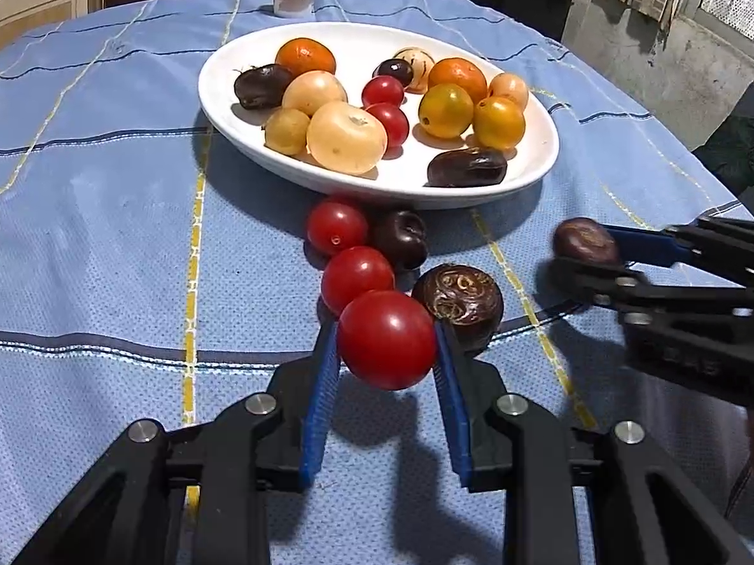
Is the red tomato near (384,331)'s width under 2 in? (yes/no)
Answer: Yes.
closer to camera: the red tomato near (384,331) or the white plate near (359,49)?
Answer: It looks like the red tomato is nearer.
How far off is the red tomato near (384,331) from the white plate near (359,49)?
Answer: My estimate is 30.8 cm.
